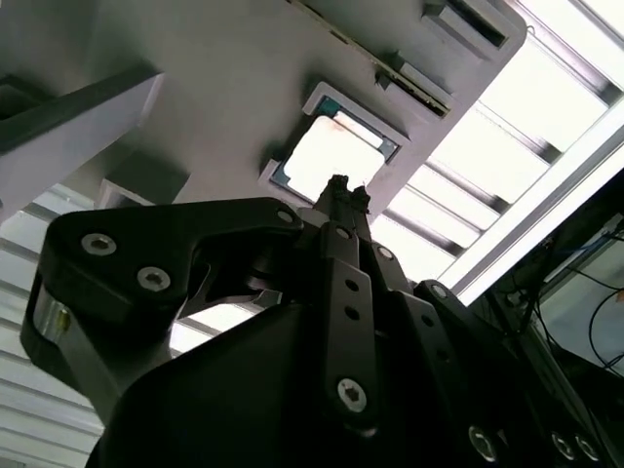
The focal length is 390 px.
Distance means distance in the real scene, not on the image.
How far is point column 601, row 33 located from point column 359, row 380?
About 219 mm apart.
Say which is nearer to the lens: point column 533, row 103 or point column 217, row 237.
Point column 217, row 237 is closer.
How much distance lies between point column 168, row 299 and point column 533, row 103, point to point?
215 mm or so.
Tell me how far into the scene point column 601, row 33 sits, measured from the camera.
Estimated at 188 mm.
